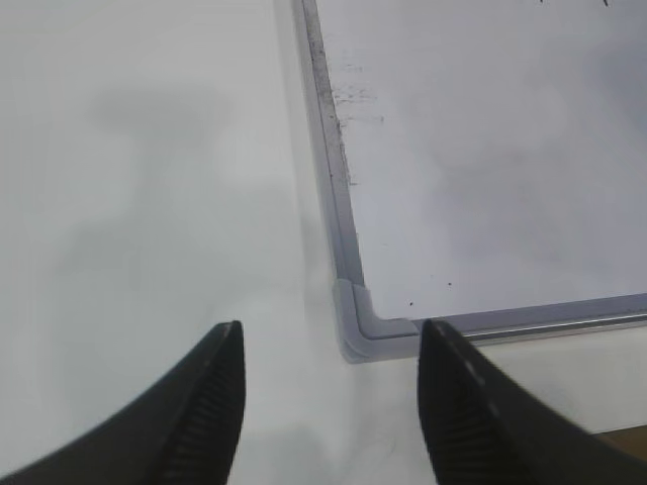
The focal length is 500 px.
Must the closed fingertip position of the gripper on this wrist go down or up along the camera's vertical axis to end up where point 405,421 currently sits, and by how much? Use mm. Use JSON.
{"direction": "down", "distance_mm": 72}

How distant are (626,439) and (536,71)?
25.2 cm

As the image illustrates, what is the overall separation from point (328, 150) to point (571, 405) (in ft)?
0.692

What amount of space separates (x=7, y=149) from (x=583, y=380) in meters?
0.387

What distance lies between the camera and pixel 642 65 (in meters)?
0.380

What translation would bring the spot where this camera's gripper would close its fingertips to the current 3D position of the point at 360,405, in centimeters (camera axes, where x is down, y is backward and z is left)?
(6.4, -15.5, -1.8)

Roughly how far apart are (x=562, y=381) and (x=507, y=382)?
0.763 feet

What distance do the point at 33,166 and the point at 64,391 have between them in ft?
0.488

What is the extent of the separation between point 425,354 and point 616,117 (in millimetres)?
325

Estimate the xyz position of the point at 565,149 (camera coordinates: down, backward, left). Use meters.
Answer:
(-0.053, -0.344, -0.166)

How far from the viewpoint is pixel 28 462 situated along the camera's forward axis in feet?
0.845

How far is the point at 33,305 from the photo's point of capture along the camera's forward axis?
0.952 ft

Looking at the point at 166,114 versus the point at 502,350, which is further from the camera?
the point at 166,114

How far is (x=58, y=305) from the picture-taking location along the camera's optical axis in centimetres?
29.1

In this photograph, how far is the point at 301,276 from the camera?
305 mm

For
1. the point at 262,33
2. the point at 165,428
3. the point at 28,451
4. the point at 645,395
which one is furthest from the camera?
the point at 262,33

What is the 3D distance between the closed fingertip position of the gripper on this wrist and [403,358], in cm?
17.6

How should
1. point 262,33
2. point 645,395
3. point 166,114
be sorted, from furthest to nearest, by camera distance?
1. point 262,33
2. point 166,114
3. point 645,395

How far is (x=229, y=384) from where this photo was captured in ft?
0.338

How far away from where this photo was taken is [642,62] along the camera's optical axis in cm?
38.2

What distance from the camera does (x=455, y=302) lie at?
293 mm

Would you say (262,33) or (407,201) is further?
(262,33)

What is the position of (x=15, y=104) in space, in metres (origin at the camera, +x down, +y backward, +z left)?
(-0.084, -0.347, 0.213)

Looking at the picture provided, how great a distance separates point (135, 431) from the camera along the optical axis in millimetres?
73

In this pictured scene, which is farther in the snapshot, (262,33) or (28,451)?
(262,33)

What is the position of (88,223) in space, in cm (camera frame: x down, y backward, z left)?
(-0.1, -31.3, 14.7)

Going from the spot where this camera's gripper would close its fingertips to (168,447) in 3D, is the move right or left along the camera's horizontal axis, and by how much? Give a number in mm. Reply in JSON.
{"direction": "left", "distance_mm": 24}
